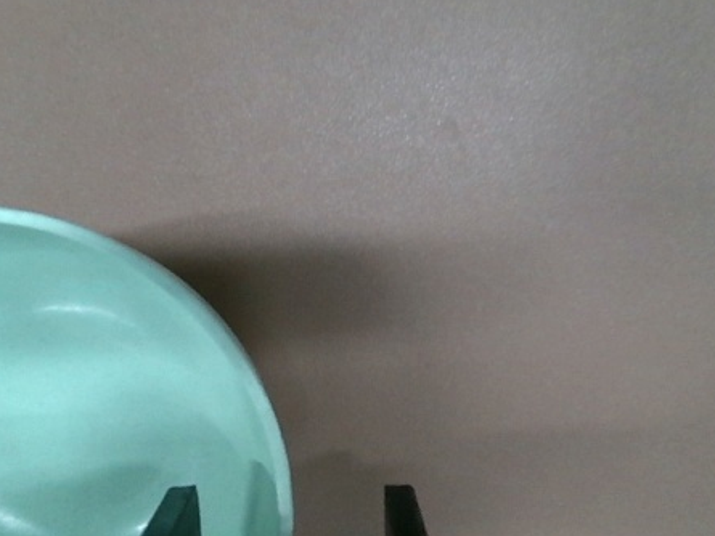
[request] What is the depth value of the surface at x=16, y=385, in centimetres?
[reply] 17.4
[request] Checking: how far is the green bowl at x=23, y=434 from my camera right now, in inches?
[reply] 6.9
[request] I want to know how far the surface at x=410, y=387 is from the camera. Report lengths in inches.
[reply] 7.1
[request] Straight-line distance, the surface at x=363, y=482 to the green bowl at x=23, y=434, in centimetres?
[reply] 10.1
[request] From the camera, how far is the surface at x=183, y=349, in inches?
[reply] 6.7
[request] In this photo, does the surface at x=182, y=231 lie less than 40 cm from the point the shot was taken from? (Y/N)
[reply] Y
